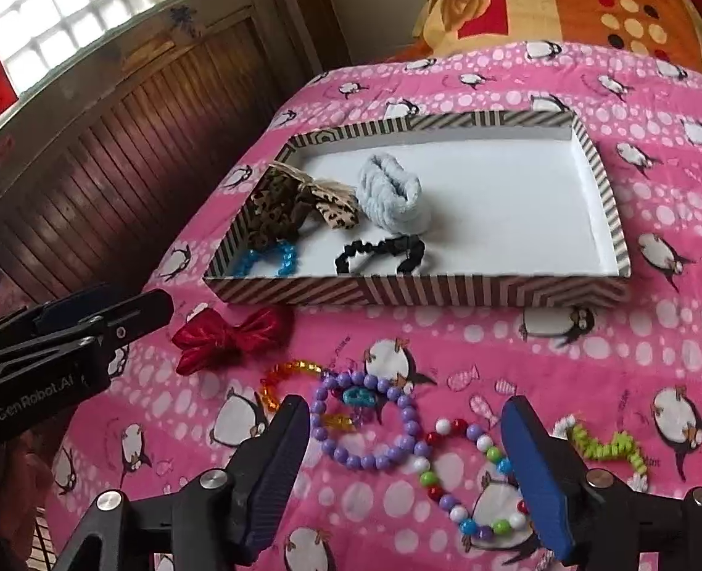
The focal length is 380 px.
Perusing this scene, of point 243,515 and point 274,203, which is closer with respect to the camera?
point 243,515

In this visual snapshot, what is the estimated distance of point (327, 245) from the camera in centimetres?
34.1

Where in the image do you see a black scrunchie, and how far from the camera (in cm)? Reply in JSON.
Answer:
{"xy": [388, 246], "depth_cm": 30.0}

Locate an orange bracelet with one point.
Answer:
(288,374)

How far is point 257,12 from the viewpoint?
2.012 feet

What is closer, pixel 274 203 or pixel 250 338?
pixel 250 338

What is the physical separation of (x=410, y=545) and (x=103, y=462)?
28.1 centimetres

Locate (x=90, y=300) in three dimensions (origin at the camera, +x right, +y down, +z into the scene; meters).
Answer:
(-0.162, 0.007, 0.195)

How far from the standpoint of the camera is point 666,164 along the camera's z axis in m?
0.277

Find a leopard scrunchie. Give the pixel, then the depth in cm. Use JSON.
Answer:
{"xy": [279, 204], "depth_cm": 36.4}

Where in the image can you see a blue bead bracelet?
[266, 261]

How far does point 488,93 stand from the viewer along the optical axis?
414mm

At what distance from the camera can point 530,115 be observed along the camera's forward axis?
1.099ft

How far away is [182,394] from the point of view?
0.290 meters

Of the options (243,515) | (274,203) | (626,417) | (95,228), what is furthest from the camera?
(95,228)

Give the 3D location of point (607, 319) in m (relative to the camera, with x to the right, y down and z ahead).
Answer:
(0.171, 0.021, 0.213)

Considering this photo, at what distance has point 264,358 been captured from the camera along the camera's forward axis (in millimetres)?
285

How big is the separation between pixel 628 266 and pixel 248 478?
23.2cm

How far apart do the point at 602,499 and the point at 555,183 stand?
1.026ft

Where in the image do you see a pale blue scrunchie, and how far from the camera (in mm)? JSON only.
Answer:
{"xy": [390, 195], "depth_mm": 288}

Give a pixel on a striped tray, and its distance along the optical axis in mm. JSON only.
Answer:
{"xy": [606, 190], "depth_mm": 242}

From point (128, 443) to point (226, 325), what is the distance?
144mm

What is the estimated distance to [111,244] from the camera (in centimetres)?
47.8
